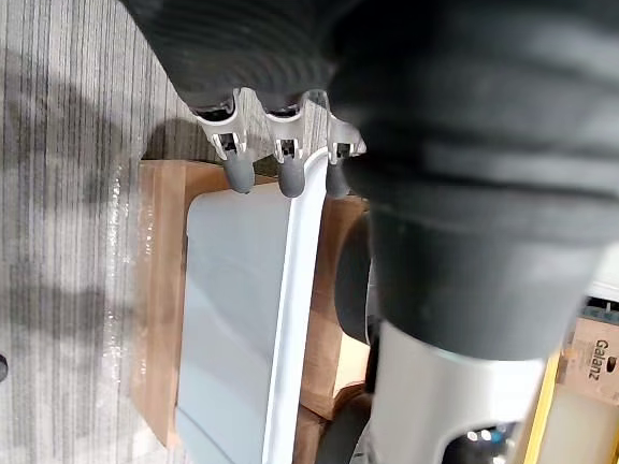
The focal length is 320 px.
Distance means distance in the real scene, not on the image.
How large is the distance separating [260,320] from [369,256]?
14.9 cm

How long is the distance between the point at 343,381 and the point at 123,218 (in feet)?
1.666

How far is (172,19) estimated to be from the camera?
0.067 m

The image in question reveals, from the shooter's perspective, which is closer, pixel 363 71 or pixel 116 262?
pixel 363 71

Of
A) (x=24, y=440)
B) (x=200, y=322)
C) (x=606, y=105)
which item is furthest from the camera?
(x=24, y=440)

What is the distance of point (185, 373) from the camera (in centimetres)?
50.9

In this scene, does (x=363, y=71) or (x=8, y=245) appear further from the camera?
(x=8, y=245)

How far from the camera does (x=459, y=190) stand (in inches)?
1.84

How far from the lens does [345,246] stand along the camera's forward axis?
30.1cm

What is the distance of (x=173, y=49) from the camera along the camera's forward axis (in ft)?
0.253

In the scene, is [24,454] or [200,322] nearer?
[200,322]

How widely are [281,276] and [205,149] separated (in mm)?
503

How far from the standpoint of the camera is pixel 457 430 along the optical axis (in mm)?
54

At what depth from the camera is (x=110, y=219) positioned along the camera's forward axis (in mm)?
597

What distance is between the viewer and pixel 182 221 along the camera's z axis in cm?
52.6

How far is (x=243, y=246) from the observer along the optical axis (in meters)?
0.392

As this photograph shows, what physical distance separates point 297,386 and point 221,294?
0.556 ft

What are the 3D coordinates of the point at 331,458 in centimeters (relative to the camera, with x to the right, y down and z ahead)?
(2.2, 22.5, 31.3)

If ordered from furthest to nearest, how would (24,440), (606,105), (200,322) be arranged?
(24,440)
(200,322)
(606,105)

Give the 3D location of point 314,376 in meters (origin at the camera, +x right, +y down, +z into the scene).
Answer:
(0.005, 0.155, 0.340)

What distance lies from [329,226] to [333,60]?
0.258 metres

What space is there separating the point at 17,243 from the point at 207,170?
12.33 inches

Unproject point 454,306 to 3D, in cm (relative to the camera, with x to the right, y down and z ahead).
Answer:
(2.3, 1.2, 5.0)
